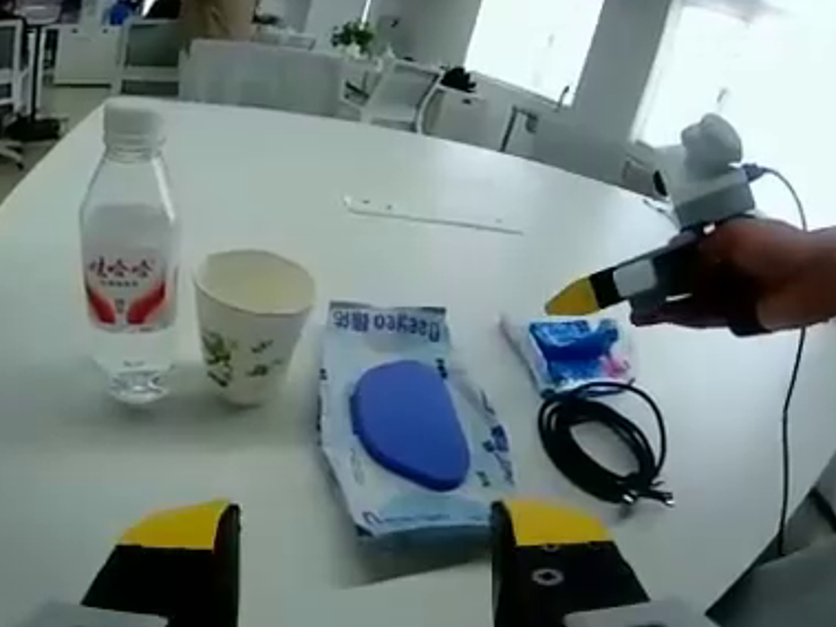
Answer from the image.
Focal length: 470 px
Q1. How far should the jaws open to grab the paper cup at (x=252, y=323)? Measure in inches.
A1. About 2.4 in.

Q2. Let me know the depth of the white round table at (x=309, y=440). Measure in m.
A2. About 0.278 m.

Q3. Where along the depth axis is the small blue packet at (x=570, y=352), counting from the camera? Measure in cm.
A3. About 40.1 cm.

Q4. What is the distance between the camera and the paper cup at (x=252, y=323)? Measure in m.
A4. About 0.245 m.

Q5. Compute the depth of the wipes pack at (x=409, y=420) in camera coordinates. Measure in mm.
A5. About 298 mm.

